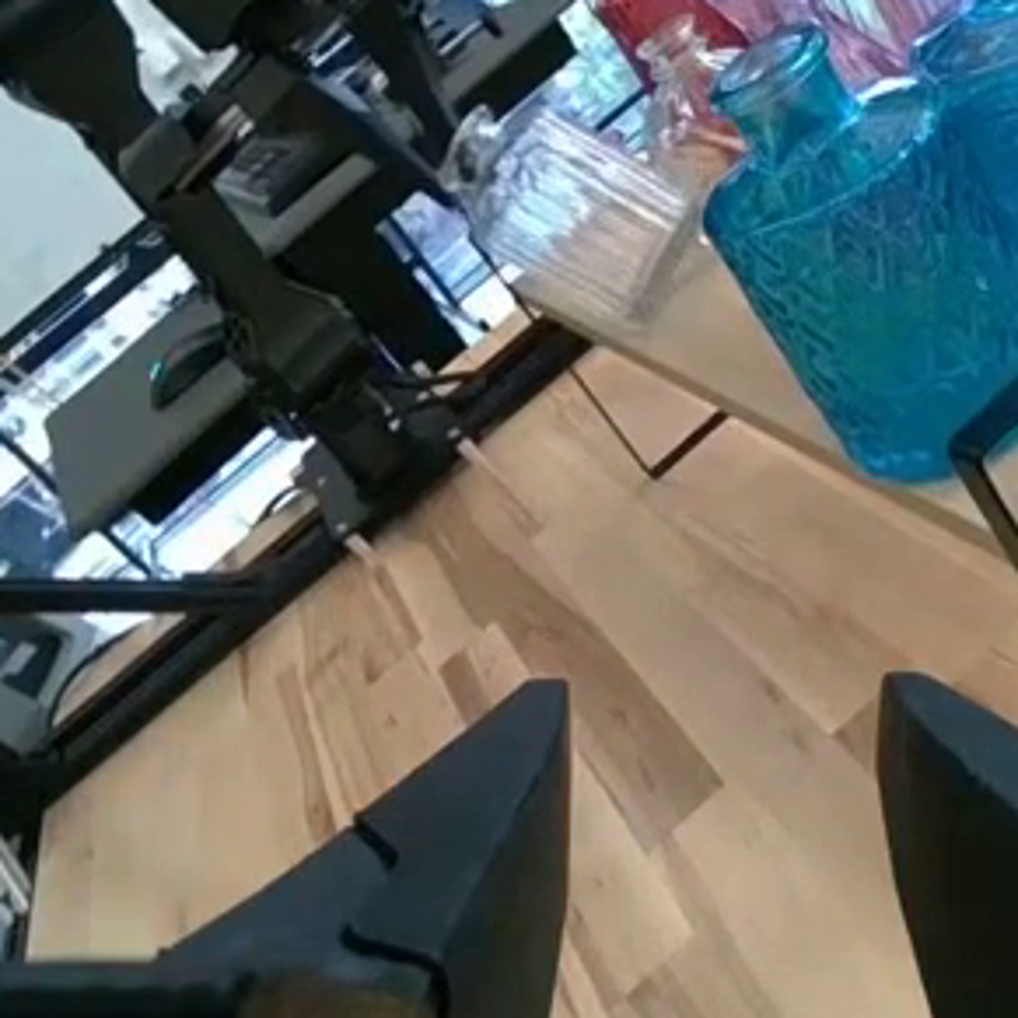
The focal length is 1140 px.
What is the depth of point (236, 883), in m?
0.622
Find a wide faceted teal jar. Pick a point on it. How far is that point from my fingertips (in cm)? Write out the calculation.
Where the fingertips would meet: pixel (733, 724), depth ~ 10.9 cm
Wide faceted teal jar: pixel (872, 264), depth ~ 25.6 cm
Ahead = object depth - fingertip depth = 25.6 - 10.9 = 14.7 cm
Right of the fingertips ~ 4.6 cm
Down from the fingertips ~ -7.9 cm
Straight-line distance = sqrt(ahead**2 + right**2 + down**2) = sqrt(14.7**2 + 4.6**2 + (-7.9)**2) = 17.3 cm
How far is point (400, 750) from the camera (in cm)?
62.3
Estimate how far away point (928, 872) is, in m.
0.091
